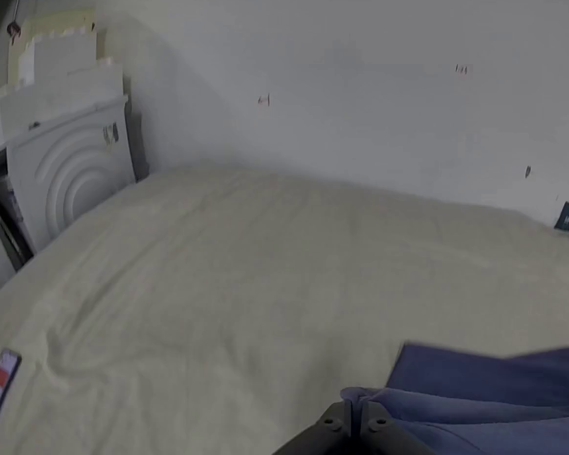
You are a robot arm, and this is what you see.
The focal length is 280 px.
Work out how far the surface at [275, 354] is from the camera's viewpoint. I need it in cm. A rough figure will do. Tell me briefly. About 34 centimeters.
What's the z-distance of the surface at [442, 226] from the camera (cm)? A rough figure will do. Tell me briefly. About 65 centimeters.
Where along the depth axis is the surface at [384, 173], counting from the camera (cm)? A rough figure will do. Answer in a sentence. It's roughly 93 centimeters from the lens.
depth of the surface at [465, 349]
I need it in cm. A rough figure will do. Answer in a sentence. It's 32 centimeters away.
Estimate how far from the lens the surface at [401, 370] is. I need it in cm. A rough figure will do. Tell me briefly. 30 centimeters, roughly.
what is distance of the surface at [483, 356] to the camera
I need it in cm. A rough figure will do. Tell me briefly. Around 29 centimeters.
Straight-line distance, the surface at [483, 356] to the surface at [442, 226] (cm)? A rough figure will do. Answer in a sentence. It's about 43 centimeters.
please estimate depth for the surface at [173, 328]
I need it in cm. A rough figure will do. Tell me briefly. About 39 centimeters.
